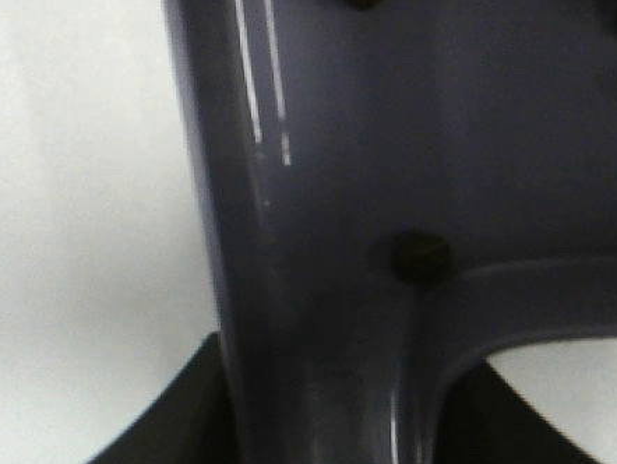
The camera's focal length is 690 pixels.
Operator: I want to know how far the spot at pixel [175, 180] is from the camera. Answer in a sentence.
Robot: The image puts the spot at pixel [175, 180] at a depth of 112 millimeters.
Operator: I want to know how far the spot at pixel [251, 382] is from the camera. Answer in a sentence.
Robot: The image puts the spot at pixel [251, 382] at a depth of 120 millimeters.
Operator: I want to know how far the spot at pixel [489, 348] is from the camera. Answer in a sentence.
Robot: The image puts the spot at pixel [489, 348] at a depth of 111 millimeters.
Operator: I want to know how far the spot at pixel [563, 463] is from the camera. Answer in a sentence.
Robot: The image puts the spot at pixel [563, 463] at a depth of 79 millimeters.
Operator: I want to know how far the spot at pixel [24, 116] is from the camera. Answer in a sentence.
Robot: The image puts the spot at pixel [24, 116] at a depth of 111 millimeters.
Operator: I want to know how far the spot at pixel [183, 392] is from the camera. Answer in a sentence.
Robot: The image puts the spot at pixel [183, 392] at a depth of 97 millimeters.
